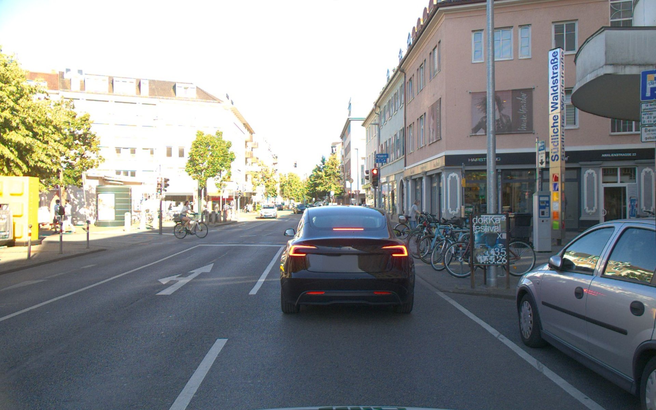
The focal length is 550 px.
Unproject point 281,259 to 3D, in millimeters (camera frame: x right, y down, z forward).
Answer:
(-1426, 1501, 15151)

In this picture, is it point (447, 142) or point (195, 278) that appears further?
point (447, 142)

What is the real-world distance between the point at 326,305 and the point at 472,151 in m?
22.3

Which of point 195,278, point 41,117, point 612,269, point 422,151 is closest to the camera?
point 612,269

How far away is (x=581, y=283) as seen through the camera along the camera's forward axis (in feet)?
15.9

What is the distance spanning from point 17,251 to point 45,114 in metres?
5.92

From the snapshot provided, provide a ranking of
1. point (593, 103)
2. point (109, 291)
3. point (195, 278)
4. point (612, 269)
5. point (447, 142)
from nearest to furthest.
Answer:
point (612, 269), point (109, 291), point (195, 278), point (593, 103), point (447, 142)

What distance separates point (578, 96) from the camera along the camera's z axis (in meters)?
12.4

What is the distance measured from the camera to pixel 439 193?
3141 cm

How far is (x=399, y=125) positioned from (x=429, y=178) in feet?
37.5

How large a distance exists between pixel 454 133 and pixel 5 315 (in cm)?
2385

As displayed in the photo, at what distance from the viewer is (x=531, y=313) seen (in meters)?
6.00

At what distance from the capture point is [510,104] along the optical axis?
2759 centimetres

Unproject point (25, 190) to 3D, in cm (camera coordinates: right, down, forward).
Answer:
(-1130, -40, 2024)

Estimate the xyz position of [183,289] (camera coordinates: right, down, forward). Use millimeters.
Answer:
(-2691, 1495, 9904)

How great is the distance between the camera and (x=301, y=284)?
279 inches

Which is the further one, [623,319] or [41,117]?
[41,117]

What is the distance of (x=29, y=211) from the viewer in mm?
20292

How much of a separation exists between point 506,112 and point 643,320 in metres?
25.1

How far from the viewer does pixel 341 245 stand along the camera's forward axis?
6.93m

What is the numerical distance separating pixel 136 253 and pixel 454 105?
17575 mm

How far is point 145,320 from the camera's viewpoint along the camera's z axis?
717cm

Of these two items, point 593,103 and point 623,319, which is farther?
point 593,103
